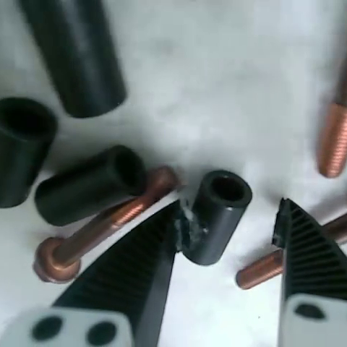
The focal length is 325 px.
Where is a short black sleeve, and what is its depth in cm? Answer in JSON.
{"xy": [218, 217], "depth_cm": 12.3}
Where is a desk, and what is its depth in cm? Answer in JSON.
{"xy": [197, 58], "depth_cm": 10.0}
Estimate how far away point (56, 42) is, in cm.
8.6
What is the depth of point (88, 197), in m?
0.114
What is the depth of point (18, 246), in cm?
15.3
